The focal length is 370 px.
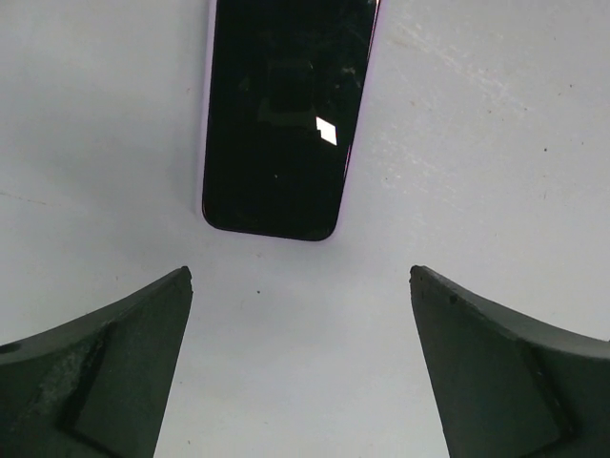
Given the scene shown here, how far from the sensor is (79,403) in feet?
0.255

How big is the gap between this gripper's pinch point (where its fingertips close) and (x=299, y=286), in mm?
70

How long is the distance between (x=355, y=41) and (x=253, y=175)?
78 millimetres

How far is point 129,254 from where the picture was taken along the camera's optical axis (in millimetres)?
205

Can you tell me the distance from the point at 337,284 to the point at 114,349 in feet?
0.467

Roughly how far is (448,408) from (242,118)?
0.477 ft

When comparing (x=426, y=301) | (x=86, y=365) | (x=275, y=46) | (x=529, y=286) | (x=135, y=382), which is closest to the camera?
(x=86, y=365)

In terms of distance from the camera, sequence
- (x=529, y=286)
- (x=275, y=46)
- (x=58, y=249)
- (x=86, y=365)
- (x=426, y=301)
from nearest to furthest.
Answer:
(x=86, y=365) < (x=426, y=301) < (x=275, y=46) < (x=58, y=249) < (x=529, y=286)

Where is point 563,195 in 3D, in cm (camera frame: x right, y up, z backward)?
(14.3, 2.1, -20.6)

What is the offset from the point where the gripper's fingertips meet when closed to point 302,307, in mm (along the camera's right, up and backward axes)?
(-2, -27, -73)

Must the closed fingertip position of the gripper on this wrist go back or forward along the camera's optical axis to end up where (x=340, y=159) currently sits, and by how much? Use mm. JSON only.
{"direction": "forward", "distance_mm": 36}

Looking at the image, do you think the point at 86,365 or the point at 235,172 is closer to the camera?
the point at 86,365

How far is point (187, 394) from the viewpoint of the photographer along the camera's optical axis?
241mm

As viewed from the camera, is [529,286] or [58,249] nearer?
[58,249]

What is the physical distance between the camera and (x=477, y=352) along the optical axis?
0.315 feet

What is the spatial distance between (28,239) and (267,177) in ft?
0.442

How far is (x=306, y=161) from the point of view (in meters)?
0.185

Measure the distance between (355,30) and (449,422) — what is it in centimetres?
16.1

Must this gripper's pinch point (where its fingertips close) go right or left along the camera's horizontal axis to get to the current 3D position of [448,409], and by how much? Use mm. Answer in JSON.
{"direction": "right", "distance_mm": 46}

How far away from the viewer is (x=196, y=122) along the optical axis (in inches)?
7.19

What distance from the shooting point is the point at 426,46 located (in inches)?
6.93

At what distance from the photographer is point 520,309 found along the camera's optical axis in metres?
0.231

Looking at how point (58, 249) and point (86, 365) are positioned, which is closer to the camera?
point (86, 365)

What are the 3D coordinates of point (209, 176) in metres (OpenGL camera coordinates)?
(-0.050, 0.028, -0.186)

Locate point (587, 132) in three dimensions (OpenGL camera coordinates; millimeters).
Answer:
(148, 53, -195)

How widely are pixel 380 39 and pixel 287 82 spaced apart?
0.049 m

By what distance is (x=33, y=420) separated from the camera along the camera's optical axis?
66mm
